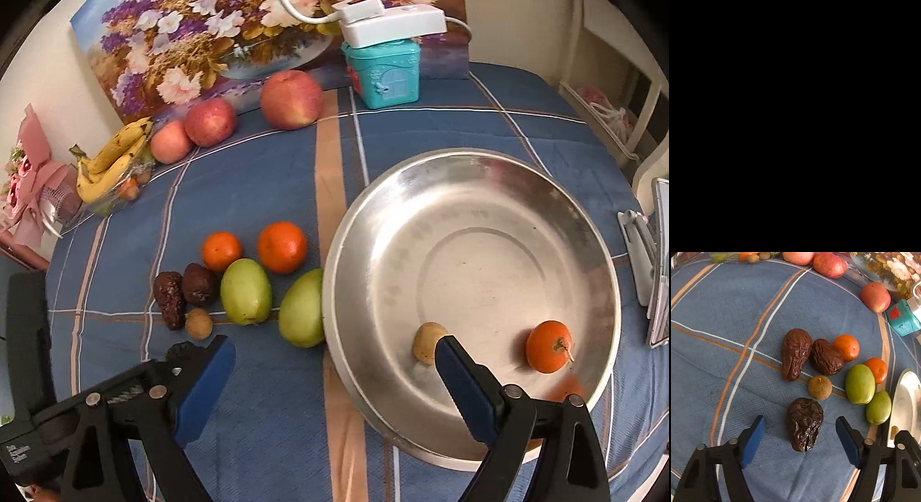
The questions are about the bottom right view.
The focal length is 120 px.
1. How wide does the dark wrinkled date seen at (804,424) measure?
3.4 cm
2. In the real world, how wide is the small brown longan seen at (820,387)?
2.5 cm
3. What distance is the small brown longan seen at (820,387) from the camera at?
12.0 cm
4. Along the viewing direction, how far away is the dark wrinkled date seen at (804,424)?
10.2 cm
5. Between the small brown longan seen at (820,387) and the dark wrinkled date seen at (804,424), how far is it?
4.0 cm
